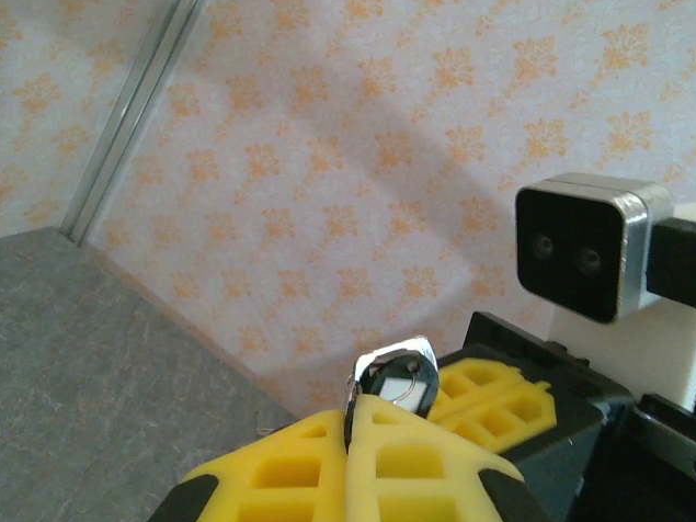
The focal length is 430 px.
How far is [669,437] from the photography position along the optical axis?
0.131 metres

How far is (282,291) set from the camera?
665 millimetres

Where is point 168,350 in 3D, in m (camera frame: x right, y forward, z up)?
(-0.259, 0.614, -0.129)

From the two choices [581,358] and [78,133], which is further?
[78,133]

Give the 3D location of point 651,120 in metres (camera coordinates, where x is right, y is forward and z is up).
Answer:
(0.355, 0.503, 0.164)

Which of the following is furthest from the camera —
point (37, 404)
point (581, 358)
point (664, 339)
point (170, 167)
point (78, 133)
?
point (170, 167)

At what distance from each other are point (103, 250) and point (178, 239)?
0.480 feet

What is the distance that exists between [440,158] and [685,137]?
0.916 ft

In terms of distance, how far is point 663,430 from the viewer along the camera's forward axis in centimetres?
13.2

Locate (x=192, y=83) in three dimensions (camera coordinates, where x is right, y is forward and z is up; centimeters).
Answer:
(-22.0, 60.4, 25.0)

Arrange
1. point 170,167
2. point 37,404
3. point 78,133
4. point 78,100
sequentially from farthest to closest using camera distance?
point 170,167 → point 78,133 → point 78,100 → point 37,404

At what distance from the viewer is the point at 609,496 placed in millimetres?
138

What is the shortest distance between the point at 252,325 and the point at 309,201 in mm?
226

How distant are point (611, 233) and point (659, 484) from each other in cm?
7.9

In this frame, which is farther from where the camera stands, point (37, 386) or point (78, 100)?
point (78, 100)

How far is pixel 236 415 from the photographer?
0.599 m

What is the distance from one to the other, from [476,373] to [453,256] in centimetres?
46.1

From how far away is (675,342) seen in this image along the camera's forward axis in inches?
5.46

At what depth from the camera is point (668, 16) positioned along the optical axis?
473 mm

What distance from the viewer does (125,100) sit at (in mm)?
603

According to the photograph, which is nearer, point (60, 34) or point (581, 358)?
point (581, 358)

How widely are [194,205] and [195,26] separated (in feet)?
0.812

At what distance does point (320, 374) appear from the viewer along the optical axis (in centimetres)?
69.1
